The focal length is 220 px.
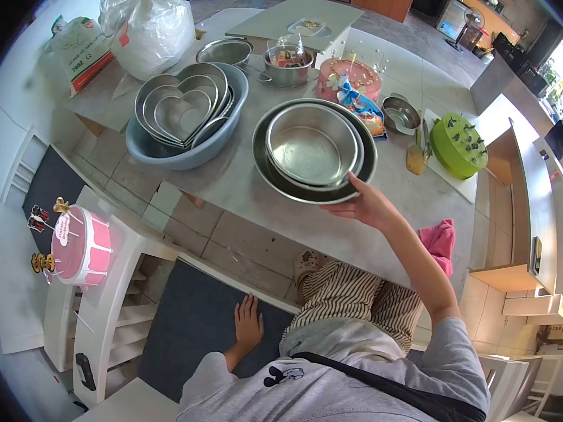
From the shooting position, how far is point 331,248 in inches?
16.90

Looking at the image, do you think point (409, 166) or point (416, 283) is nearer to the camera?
point (416, 283)

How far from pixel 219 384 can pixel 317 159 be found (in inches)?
17.41

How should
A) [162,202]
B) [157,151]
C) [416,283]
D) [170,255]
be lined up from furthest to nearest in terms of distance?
[162,202] > [170,255] > [157,151] > [416,283]

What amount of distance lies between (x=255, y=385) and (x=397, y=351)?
0.359 metres

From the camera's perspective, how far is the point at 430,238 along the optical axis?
0.429m

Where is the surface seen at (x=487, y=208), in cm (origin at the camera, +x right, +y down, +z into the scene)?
(151.2, -3.5, 105.4)

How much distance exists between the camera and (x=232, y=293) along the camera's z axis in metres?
0.584

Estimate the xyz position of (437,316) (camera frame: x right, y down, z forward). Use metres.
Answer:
(0.275, 0.188, 0.277)

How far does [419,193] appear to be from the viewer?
0.477 m

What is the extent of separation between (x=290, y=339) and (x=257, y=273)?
0.433m

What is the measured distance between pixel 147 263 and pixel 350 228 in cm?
87.4

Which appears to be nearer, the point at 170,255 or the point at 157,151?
the point at 157,151

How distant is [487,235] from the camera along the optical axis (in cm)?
94.8

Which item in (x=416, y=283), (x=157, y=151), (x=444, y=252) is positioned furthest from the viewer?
(x=157, y=151)

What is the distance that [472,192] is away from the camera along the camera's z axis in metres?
0.473

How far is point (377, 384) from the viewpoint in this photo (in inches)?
6.62

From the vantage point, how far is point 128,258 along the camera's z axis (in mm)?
378

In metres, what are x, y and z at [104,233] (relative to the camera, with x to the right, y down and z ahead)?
(-0.419, 0.048, 0.380)

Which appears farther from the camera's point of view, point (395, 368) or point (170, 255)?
point (170, 255)

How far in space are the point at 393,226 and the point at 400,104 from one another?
414mm

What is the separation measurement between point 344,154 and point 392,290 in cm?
38.2

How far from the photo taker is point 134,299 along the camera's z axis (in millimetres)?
787
